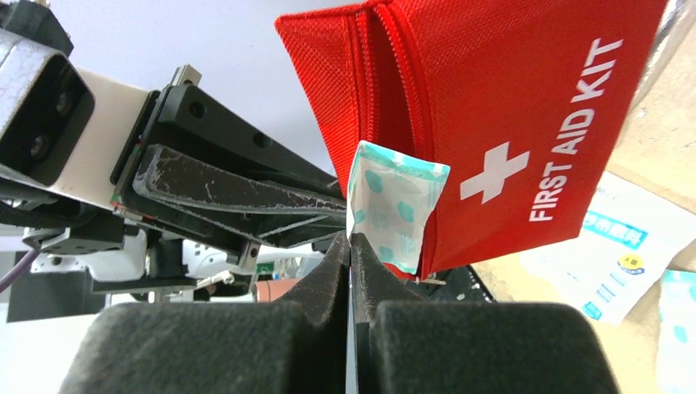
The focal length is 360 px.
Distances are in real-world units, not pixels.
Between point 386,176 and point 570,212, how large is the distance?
0.418 ft

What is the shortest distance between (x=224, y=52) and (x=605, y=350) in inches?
23.93

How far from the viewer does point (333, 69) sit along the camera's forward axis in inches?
4.99

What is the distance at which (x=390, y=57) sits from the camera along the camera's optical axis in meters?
0.122

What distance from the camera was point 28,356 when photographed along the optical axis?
1818mm

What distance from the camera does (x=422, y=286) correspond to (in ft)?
1.621

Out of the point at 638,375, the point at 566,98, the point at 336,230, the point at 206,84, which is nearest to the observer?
the point at 566,98

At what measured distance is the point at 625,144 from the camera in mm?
283

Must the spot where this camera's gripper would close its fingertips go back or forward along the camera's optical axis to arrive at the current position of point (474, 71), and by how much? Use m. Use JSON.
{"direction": "back", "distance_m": 0.021}

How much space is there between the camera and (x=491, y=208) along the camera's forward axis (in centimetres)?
18.0

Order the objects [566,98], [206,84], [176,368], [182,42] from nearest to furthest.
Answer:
[176,368]
[566,98]
[182,42]
[206,84]

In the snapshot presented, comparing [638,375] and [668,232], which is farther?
[638,375]

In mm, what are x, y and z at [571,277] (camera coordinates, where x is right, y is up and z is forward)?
(187, -64, 304)

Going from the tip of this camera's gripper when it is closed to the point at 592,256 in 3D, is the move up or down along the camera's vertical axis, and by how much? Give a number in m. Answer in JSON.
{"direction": "down", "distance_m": 0.029}

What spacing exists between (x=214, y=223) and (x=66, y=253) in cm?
15.8

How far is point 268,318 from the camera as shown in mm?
33

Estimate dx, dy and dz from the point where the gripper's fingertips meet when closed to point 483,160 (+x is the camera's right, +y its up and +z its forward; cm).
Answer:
(5.9, 3.4, 0.8)

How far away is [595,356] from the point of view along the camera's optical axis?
0.031 meters

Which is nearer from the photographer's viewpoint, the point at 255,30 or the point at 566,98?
the point at 566,98

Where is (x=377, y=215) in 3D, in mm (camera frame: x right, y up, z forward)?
(9, -5, 145)

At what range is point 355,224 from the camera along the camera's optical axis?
0.460ft

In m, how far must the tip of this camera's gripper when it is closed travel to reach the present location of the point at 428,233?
0.046

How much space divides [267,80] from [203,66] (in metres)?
0.103

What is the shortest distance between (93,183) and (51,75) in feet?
0.152

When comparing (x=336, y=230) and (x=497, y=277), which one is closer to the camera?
(x=336, y=230)

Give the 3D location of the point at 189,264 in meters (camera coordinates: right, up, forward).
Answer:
(-0.221, -0.082, 0.474)

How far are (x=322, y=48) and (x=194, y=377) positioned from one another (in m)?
0.115
